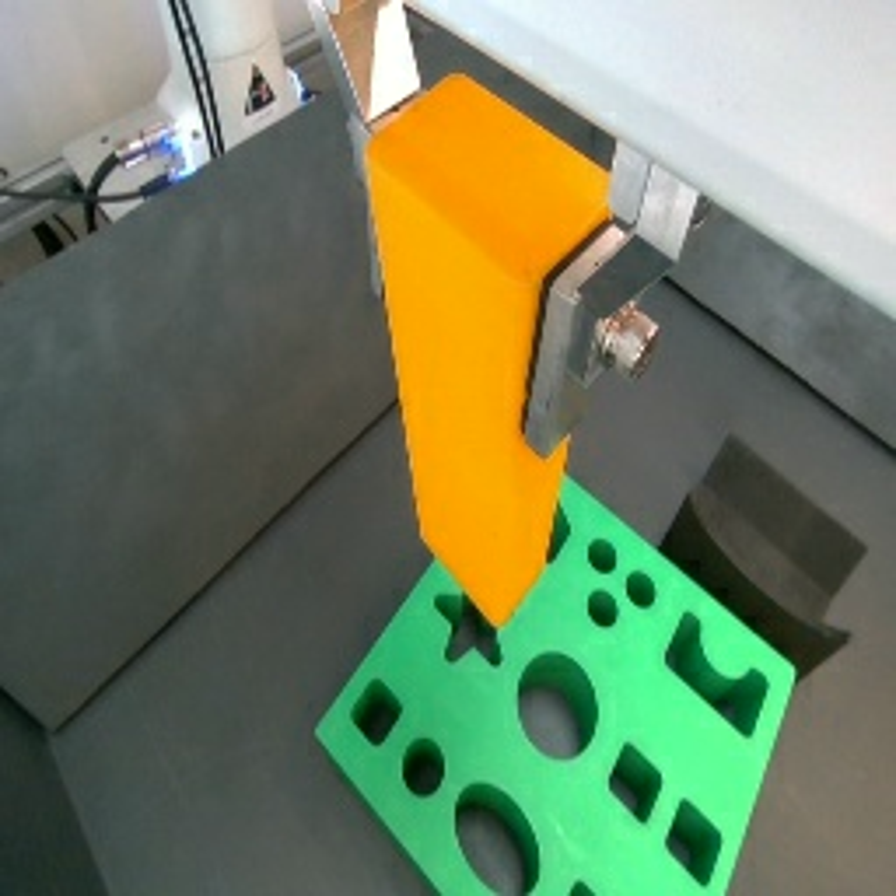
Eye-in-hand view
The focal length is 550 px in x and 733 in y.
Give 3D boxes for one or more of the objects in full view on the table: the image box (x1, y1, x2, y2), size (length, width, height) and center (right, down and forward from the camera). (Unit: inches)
- black curved block: [662, 438, 864, 676]; [4.7, 4.6, 2.4]; [9.9, 2.2, 17.1] in

